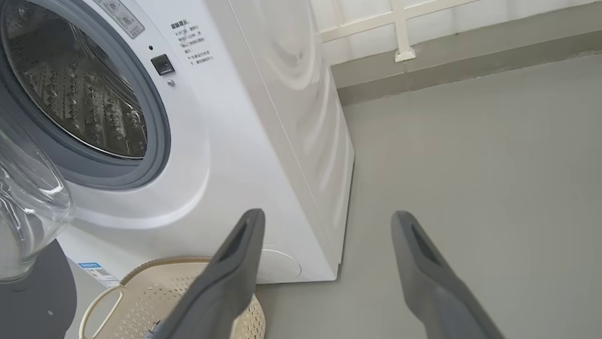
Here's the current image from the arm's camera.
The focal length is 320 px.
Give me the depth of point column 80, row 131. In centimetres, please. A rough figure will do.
Somewhere near 62 centimetres.
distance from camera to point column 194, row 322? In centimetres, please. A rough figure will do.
It's about 7 centimetres away.
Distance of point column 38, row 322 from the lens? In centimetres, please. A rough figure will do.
34 centimetres from the camera.
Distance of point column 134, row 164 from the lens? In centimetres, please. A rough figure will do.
Point column 134, row 164 sits about 55 centimetres away.
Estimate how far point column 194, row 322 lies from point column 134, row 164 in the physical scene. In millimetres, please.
roughly 543 millimetres
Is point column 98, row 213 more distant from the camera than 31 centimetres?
yep
